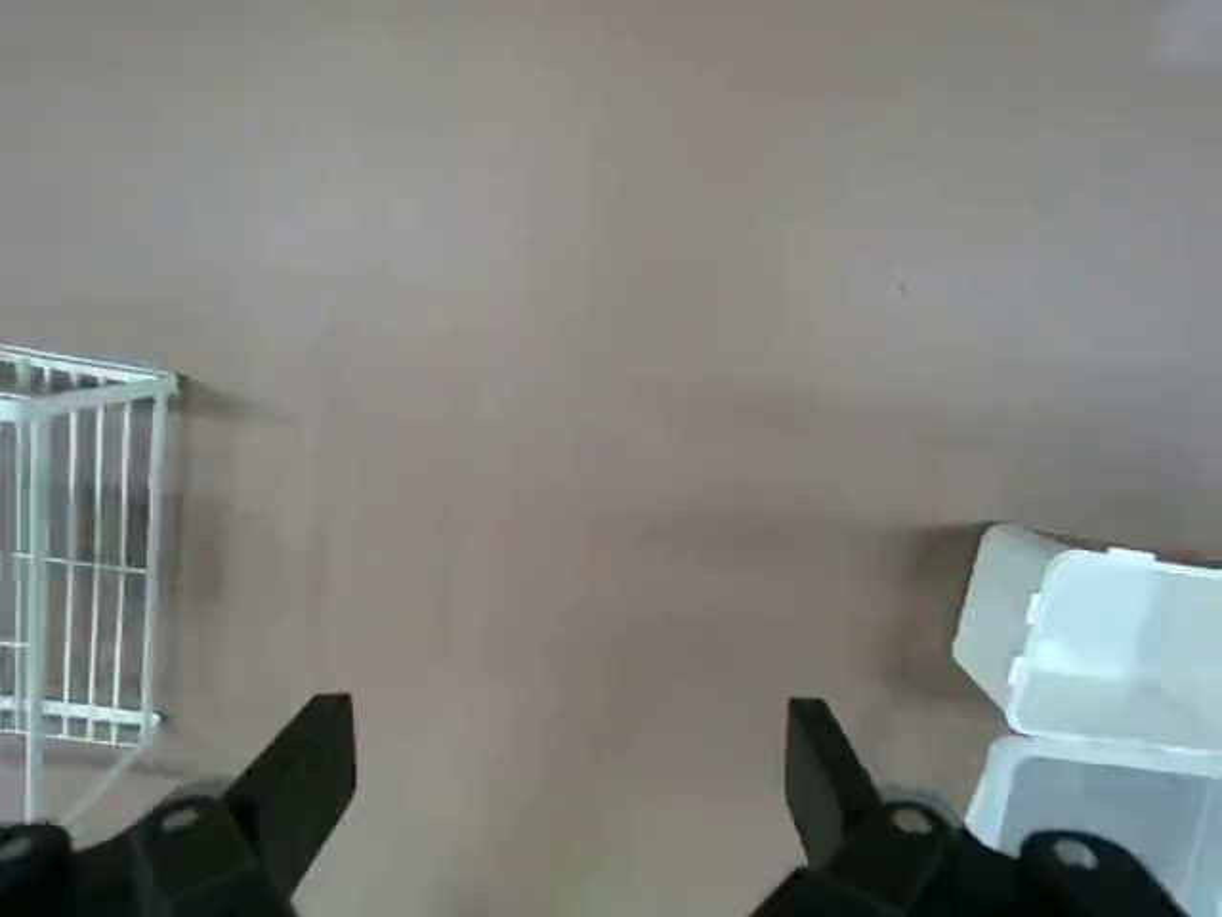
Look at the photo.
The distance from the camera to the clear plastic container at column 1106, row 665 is 66.8 centimeters.
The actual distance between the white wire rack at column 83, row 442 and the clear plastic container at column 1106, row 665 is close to 89.6 centimeters.
